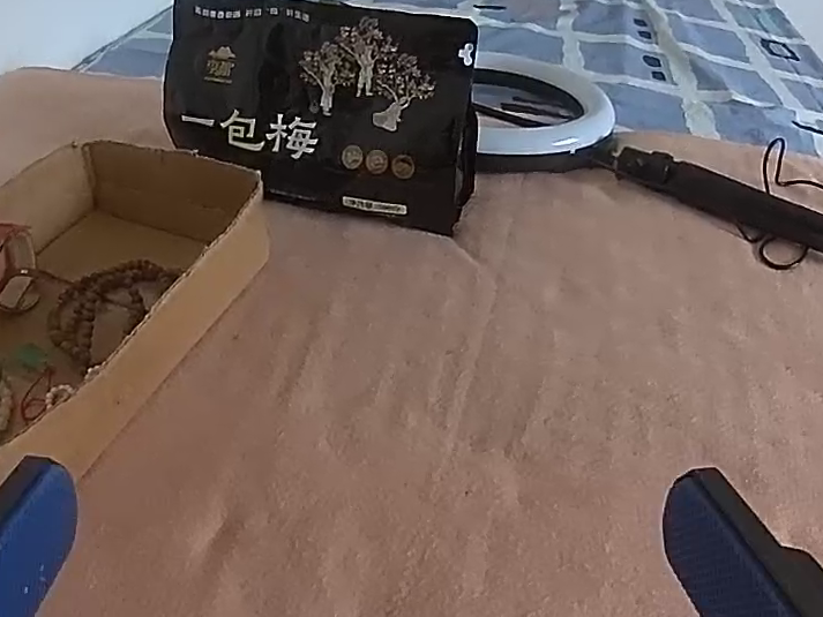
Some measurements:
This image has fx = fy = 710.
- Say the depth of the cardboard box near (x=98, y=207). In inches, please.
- around 20.3 inches
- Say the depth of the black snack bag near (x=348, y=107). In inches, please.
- around 19.3 inches
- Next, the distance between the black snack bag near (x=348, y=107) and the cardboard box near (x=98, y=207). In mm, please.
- around 204 millimetres
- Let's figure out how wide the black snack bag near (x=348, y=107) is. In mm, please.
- around 146 millimetres
